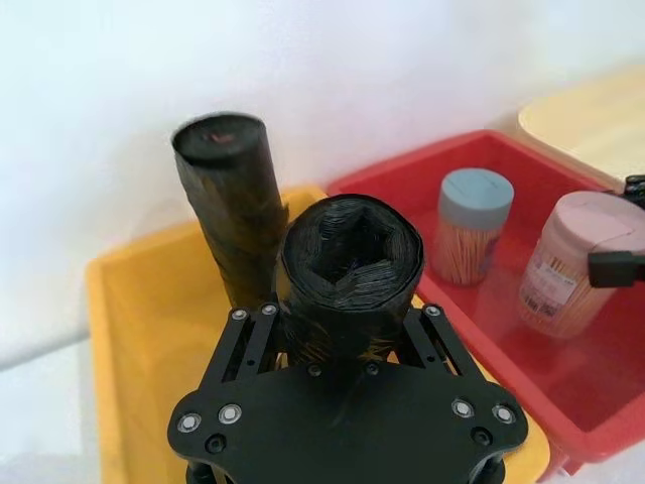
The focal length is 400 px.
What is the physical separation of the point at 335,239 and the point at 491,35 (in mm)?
299

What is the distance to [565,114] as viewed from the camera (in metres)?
0.428

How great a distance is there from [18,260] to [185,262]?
0.105 m

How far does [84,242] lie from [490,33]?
1.179 ft

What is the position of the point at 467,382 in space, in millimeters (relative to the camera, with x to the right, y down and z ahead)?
(41, 39, 110)

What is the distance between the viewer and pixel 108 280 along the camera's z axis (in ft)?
0.909

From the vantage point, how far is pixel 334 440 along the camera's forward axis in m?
0.096

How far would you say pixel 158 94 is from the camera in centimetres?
23.2

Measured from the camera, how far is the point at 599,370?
0.263m

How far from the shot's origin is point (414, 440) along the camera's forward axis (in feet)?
0.311

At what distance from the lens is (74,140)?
22.3 cm

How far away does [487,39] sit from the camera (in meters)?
0.336

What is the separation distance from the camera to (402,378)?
0.366 feet

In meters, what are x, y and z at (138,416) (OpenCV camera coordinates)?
(-0.104, 0.099, 0.224)

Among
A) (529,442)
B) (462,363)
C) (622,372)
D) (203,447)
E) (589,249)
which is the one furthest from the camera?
(622,372)

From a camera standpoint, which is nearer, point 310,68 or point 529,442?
point 529,442

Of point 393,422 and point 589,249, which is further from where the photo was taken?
point 589,249

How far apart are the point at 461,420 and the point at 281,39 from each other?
24.0cm

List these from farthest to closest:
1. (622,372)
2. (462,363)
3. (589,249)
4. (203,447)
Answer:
(622,372)
(589,249)
(462,363)
(203,447)

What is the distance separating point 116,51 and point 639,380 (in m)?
0.372

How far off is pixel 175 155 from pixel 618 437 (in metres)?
0.241

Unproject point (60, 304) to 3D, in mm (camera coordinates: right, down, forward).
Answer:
(-191, 44, 287)

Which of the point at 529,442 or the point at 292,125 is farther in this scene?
the point at 292,125
